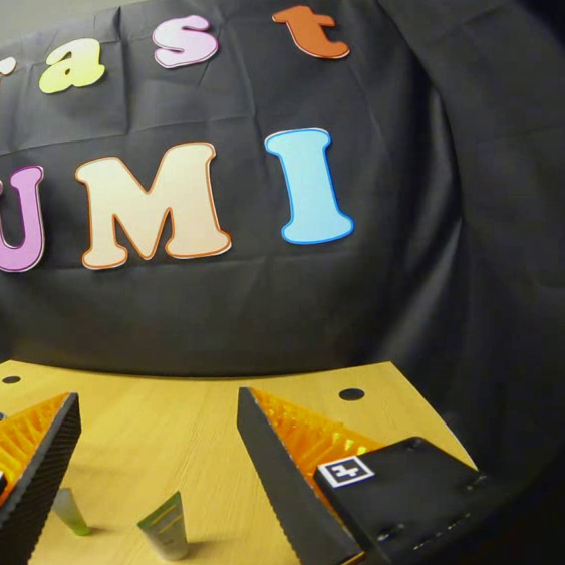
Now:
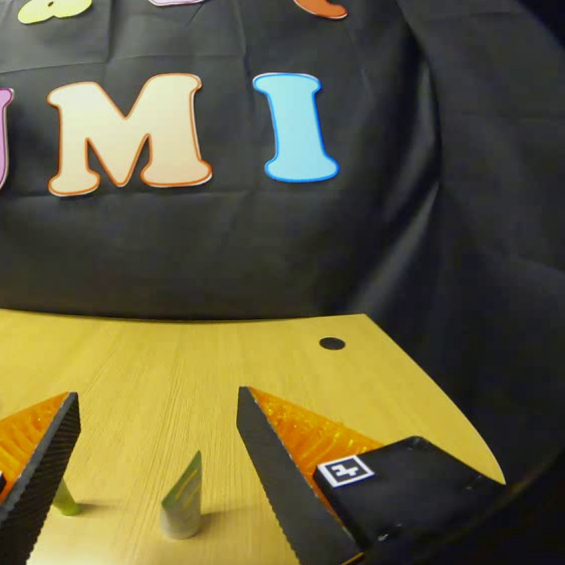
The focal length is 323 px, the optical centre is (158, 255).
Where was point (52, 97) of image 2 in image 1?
[79, 173]
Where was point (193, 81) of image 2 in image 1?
[207, 150]
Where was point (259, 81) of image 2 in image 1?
[270, 142]
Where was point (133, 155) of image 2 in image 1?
[157, 229]
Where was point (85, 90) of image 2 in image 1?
[109, 166]
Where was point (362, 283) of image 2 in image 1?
[387, 335]
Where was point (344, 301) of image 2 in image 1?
[369, 354]
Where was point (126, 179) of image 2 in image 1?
[152, 252]
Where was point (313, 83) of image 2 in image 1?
[323, 137]
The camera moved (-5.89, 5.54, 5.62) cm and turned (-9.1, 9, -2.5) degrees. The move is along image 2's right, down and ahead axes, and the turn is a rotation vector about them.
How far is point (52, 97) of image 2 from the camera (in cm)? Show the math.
Match in image 1: (79, 173)
Lens distortion: too large to triangulate
Depth ≈ 66.8 cm
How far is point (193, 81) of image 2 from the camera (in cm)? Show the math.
Match in image 1: (207, 150)
Lens distortion: too large to triangulate
Depth ≈ 65.2 cm
